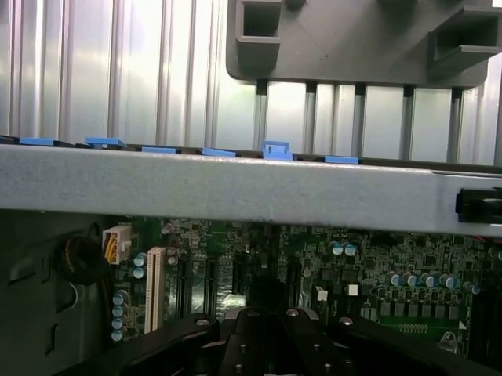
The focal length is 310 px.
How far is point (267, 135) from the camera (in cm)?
24.8
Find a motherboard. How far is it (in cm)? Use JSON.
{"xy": [413, 283], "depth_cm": 22.6}
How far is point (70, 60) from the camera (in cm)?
24.4
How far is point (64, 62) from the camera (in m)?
0.244
